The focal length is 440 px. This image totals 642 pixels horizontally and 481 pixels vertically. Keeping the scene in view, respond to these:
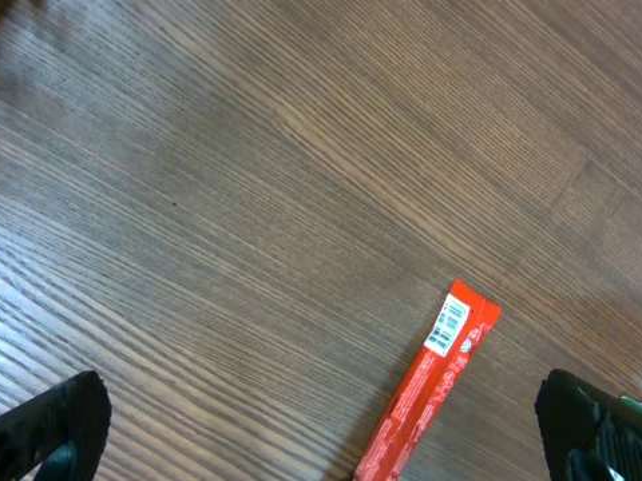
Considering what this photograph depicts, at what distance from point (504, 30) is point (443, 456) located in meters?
0.25

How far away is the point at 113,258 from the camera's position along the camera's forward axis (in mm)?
214

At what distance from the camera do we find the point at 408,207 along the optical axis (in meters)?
0.24

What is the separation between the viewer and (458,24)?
235 mm

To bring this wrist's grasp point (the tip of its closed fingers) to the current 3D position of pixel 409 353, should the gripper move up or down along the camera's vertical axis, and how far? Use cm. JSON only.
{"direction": "down", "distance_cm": 3.2}

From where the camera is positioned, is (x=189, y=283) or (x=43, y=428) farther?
(x=189, y=283)

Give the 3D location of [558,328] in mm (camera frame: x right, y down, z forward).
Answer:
(149, 55, 269)

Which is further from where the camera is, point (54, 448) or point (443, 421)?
point (443, 421)

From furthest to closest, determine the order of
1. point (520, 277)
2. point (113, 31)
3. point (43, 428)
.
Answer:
point (520, 277)
point (113, 31)
point (43, 428)

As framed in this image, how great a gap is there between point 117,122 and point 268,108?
72 mm

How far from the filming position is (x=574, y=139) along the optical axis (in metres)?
0.26

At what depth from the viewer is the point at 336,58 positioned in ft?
0.74

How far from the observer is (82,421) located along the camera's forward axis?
86 millimetres

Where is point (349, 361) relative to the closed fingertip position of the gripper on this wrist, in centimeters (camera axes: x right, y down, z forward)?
(1.6, 3.4, 14.9)

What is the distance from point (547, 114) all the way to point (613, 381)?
0.595ft

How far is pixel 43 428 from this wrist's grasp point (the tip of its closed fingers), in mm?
52

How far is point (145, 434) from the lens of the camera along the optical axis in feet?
0.74

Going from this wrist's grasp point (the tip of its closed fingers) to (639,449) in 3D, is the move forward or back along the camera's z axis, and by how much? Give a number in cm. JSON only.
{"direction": "back", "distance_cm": 3.0}

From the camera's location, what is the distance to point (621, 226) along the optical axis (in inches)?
10.66

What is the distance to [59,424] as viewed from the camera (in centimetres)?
7.9

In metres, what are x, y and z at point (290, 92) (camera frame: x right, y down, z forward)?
(-0.015, -0.075, 0.222)

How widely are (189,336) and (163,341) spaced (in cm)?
1.3

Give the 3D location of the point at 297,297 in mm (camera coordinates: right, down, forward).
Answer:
(-12, 31, 234)

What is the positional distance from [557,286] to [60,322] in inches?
10.98

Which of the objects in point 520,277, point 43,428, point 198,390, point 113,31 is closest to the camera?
point 43,428

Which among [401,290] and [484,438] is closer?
[401,290]

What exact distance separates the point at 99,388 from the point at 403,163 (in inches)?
7.35
